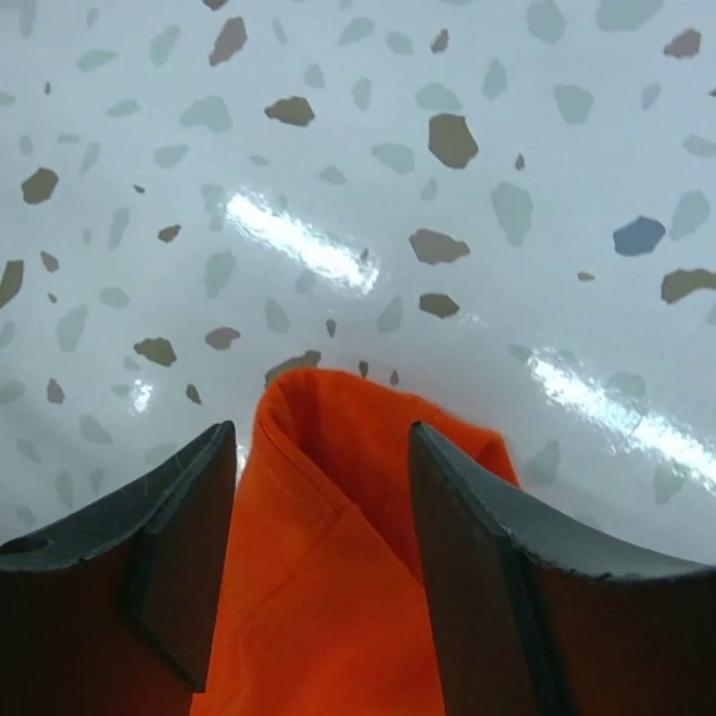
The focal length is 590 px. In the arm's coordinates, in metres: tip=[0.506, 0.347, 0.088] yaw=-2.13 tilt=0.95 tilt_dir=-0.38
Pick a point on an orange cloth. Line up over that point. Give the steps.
Orange cloth: pixel (321, 634)
Going straight down, the gripper lands at: (358, 428)
Offset right in the picture ≈ -0.011 m
Offset up in the picture ≈ -0.068 m
Picture right, in the arm's axes = (cos(yaw), sin(yaw)) = (cos(-2.13), sin(-2.13)) = (-0.531, -0.848)
Picture up, in the arm's axes = (-sin(yaw), cos(yaw)) = (0.848, -0.531)
Move = offset right × picture right + offset up × picture up = -0.011 × (-0.531, -0.848) + (-0.068) × (0.848, -0.531) = (-0.052, 0.045) m
Target = tip + move = (0.506, 0.347) + (-0.052, 0.045) = (0.454, 0.392) m
Length of the move = √((-0.052)² + 0.045²) = 0.069 m
Lined up before moving (within 0.02 m)? 0.069 ≥ 0.02, so no
